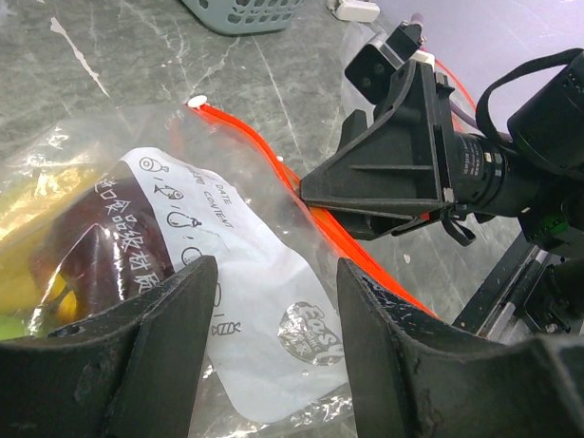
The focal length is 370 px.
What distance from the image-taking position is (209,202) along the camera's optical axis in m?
0.170

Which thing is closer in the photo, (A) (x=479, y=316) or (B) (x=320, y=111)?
(A) (x=479, y=316)

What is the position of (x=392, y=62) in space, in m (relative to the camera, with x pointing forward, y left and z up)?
(0.284, -0.077, 0.120)

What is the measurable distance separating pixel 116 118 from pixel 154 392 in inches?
10.64

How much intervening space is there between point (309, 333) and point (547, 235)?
0.771 feet

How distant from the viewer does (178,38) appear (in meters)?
0.394

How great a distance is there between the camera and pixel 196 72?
376 millimetres

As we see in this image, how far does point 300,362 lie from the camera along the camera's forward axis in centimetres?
14.8

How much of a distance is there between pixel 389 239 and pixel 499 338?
148 millimetres

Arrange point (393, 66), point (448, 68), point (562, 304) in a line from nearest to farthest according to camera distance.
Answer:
point (393, 66) < point (562, 304) < point (448, 68)

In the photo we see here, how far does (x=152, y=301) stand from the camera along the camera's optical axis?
96 millimetres

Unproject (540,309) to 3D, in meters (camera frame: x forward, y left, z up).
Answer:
(0.412, -0.278, -0.101)

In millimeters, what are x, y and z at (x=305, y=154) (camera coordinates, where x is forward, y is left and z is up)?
(385, -14, 67)

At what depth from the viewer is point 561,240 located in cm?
28.4

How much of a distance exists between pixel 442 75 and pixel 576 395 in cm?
24.4

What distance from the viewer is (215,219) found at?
0.537 ft

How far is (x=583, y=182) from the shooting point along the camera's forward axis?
0.866 ft

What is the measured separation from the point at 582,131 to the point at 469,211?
8.3cm

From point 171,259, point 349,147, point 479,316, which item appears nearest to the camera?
point 171,259

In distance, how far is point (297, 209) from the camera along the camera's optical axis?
7.56 inches

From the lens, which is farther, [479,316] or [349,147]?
[479,316]

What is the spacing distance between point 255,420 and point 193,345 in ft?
0.153
